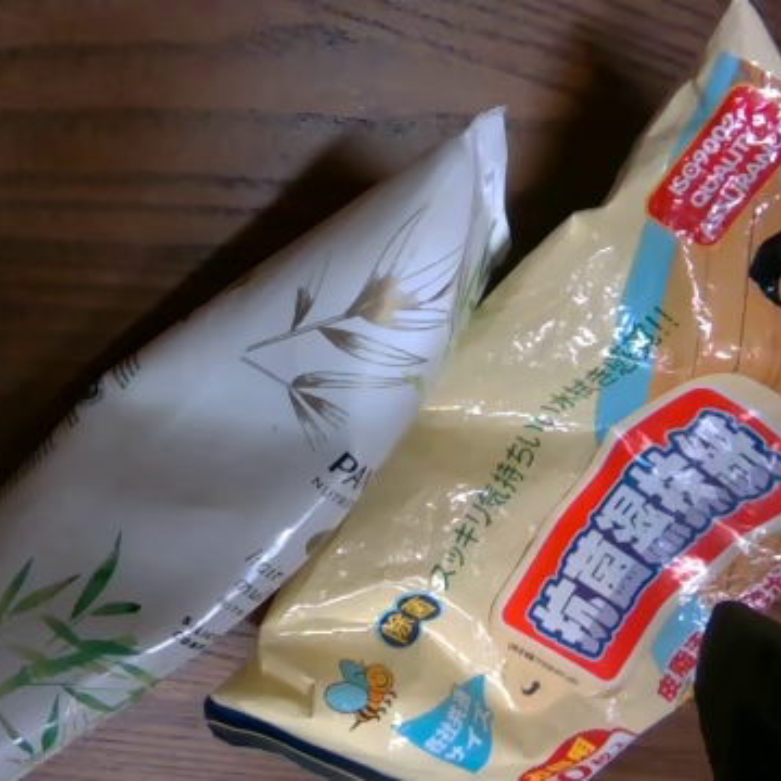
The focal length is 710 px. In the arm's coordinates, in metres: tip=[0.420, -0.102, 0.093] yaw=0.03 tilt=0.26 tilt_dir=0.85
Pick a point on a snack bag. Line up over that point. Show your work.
Snack bag: pixel (610, 480)
Spot straight below the gripper: (269, 494)
Offset right in the image ≈ 0.085 m
Offset up in the image ≈ -0.009 m
Image right, in the arm's axes = (cos(yaw), sin(yaw)) = (cos(0.03), sin(0.03)) = (1.000, 0.030)
Image up, in the arm's axes = (-sin(yaw), cos(yaw)) = (-0.030, 1.000)
Move = offset right × image right + offset up × image up = 0.085 × (1.000, 0.030) + (-0.009) × (-0.030, 1.000) = (0.085, -0.006) m
Goal = tip + move = (0.420, -0.102) + (0.085, -0.006) = (0.505, -0.108) m
Distance to move = √(0.085² + (-0.006)²) = 0.085 m
Lined up before the move (within 0.02 m)? 0.085 ≥ 0.02, so no
